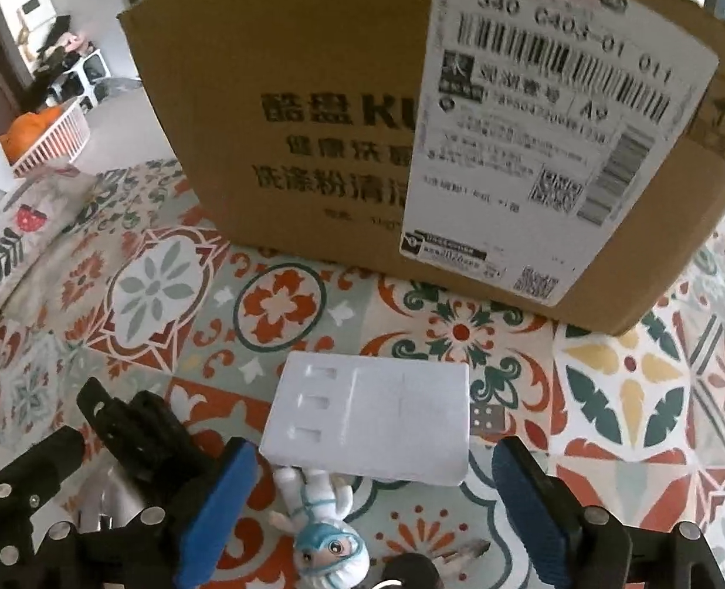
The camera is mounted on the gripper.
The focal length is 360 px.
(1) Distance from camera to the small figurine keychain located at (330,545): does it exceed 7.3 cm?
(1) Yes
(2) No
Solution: (1) Yes
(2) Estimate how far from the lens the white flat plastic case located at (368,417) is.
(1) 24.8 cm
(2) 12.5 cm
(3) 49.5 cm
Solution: (2) 12.5 cm
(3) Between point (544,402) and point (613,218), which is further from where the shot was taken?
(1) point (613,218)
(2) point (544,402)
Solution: (2) point (544,402)
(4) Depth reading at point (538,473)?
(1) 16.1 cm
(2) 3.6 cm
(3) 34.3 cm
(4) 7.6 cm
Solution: (4) 7.6 cm
